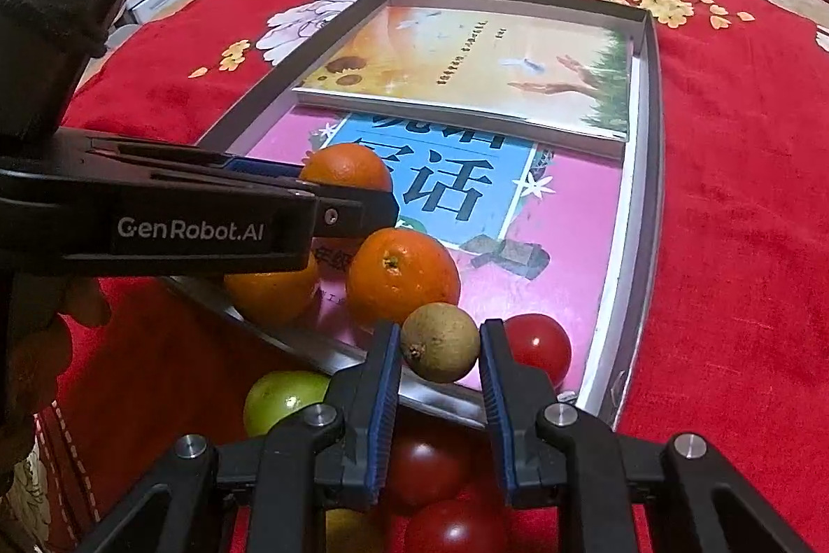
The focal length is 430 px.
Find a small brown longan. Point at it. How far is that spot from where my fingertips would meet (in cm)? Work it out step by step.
Where the fingertips would meet: pixel (445, 339), depth ≈ 12.9 cm
Small brown longan: pixel (441, 339), depth ≈ 11.1 cm
Ahead = object depth - fingertip depth = 11.1 - 12.9 = -1.8 cm
Right of the fingertips ≈ -0.1 cm
Down from the fingertips ≈ -0.5 cm
Total distance = √(ahead² + right² + down²) = √((-1.8)² + (-0.1)² + (-0.5)²) = 1.9 cm
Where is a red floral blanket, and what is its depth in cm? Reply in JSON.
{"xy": [797, 257], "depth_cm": 15.4}
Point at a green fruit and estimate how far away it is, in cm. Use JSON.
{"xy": [283, 401], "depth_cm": 11.4}
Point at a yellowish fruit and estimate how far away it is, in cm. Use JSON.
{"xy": [353, 544], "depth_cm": 10.7}
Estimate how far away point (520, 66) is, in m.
0.261
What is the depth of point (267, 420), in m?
0.112
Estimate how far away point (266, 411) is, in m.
0.113
